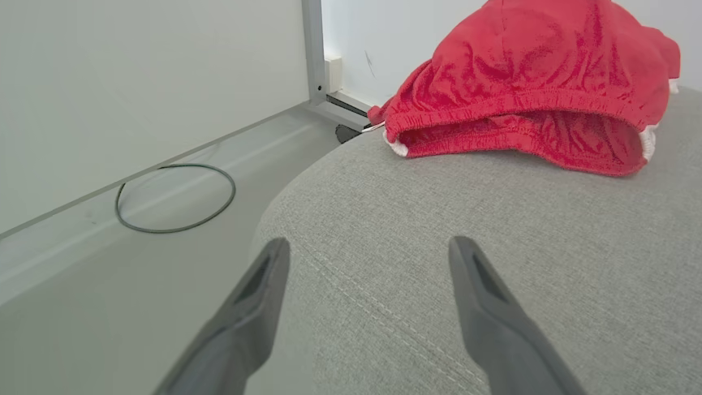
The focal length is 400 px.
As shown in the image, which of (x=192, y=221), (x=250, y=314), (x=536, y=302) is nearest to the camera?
(x=250, y=314)

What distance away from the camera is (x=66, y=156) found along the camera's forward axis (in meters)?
0.646

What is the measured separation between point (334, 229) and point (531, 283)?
132mm

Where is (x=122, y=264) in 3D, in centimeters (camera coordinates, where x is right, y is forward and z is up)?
(-38.6, 66.7, -11.5)

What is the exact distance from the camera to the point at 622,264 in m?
0.220

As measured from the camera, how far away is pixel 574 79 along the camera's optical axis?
28.7 centimetres

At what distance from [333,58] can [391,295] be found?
0.893m

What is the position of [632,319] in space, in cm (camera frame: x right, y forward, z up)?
(15.0, 19.6, -6.4)

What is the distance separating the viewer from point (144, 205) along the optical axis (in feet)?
2.628

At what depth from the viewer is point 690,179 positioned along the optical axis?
0.886ft

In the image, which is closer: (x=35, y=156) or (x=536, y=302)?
(x=536, y=302)

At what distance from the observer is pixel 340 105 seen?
1.059m

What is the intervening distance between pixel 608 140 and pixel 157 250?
0.681 metres

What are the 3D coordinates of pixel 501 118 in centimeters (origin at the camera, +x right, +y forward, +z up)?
(11.5, 30.3, 5.9)

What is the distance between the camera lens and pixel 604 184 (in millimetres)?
273

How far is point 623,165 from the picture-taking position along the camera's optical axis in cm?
27.5

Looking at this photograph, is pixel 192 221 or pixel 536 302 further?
pixel 192 221

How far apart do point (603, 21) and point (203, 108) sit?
0.700 m

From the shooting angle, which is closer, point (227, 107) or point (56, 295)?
point (56, 295)

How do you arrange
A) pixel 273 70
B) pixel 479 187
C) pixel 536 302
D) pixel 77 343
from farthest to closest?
1. pixel 273 70
2. pixel 77 343
3. pixel 479 187
4. pixel 536 302

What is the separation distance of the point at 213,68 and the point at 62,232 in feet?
1.356

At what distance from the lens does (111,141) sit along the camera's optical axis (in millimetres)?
692

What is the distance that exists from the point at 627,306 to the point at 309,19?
0.854 metres
